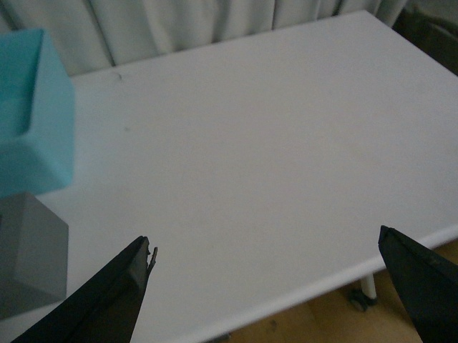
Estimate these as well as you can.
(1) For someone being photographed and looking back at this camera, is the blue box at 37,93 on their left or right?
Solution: right
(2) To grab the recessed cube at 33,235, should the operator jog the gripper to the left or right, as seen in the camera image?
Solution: left
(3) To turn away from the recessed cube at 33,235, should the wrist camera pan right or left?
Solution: right
